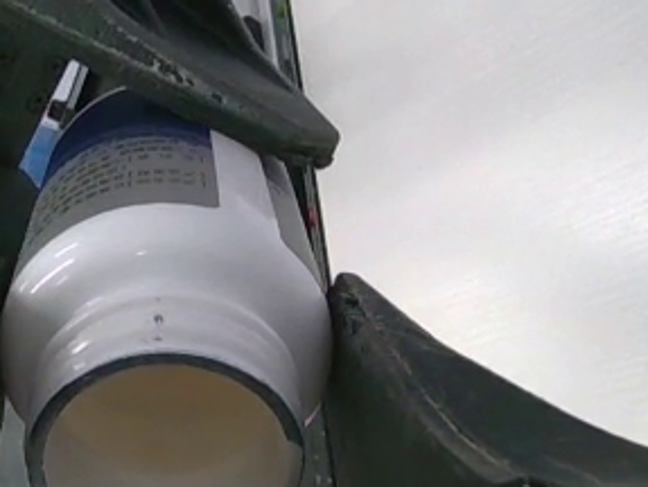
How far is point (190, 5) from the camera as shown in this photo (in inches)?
6.98

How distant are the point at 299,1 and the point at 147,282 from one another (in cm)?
54.4

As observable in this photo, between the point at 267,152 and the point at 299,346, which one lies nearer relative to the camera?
the point at 299,346

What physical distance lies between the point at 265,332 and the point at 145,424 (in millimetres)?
20

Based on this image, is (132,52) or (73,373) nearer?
(73,373)

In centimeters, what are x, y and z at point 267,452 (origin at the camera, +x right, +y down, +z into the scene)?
(-0.8, 2.7, 11.7)

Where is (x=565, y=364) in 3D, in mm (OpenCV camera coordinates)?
(110, 55, 436)

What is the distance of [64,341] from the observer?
0.372 feet

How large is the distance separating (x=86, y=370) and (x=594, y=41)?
0.41 m

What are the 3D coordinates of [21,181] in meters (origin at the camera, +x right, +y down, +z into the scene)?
(-0.069, -0.014, 0.195)

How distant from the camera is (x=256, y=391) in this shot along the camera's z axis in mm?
111

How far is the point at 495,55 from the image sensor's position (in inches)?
19.79

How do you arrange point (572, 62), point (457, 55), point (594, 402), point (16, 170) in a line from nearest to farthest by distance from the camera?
point (16, 170), point (594, 402), point (572, 62), point (457, 55)

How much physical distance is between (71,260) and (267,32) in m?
0.53

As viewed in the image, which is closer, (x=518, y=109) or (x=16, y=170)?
(x=16, y=170)

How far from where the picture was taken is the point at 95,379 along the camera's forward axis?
10.7cm

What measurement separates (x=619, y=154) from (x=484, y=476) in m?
0.40

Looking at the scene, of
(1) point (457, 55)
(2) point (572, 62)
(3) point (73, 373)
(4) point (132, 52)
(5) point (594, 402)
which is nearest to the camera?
(3) point (73, 373)

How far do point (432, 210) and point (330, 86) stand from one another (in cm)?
12.8

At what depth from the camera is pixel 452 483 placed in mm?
79

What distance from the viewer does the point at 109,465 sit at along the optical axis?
116mm

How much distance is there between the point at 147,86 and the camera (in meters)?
0.15

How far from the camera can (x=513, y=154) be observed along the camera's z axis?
0.48 metres
